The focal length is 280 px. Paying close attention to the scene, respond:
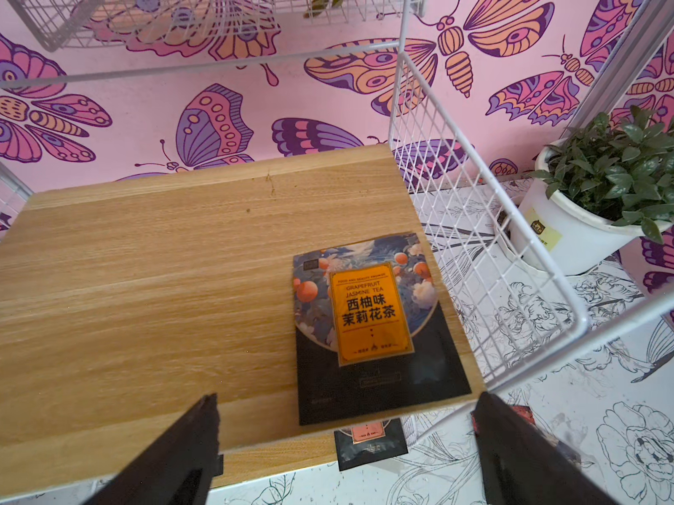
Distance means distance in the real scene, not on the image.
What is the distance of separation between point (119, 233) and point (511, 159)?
0.651 meters

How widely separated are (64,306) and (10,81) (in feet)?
1.134

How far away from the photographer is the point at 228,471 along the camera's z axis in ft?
1.055

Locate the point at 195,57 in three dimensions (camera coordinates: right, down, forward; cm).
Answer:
(-18.2, -23.5, 37.0)

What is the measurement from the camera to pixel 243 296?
16.8 centimetres

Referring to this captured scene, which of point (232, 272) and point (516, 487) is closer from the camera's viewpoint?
point (516, 487)

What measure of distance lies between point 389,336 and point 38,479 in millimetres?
164

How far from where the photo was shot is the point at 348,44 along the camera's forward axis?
0.382 meters

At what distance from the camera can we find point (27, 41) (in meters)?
0.339

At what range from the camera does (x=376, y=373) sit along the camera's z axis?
137mm

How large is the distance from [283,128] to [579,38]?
1.559ft

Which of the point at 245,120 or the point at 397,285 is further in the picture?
the point at 245,120

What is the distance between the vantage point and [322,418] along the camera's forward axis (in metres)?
0.129

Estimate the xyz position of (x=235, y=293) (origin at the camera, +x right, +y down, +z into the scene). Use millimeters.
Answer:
(-59, 23, 170)

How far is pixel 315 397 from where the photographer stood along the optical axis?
0.134m

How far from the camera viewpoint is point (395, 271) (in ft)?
0.545

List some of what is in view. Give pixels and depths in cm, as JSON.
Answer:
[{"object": "orange-label tea bag", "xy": [369, 314], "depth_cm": 15.3}]

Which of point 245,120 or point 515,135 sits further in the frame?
point 515,135
